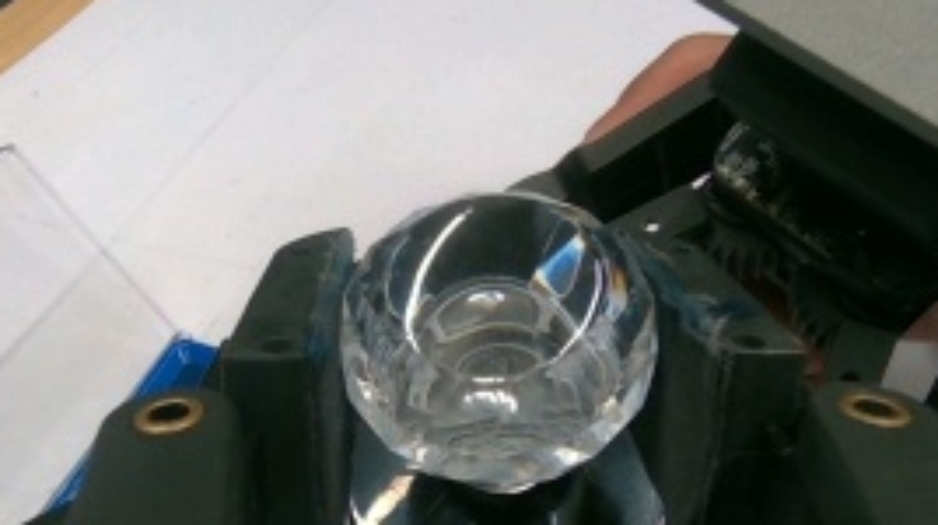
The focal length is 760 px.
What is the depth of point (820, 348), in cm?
14.9
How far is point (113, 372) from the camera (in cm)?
28.7
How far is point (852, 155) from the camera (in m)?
0.116
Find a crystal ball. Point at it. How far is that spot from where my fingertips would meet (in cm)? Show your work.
Where the fingertips would meet: pixel (479, 310), depth ≈ 10.8 cm
Crystal ball: pixel (498, 306), depth ≈ 9.1 cm
Forward = object depth − fingertip depth = 9.1 − 10.8 = -1.7 cm
Right of the fingertips ≈ 0.2 cm
Down from the fingertips ≈ 0.0 cm
Total distance = √(forward² + right² + down²) = √((-1.7)² + 0.2² + 0.0²) = 1.7 cm
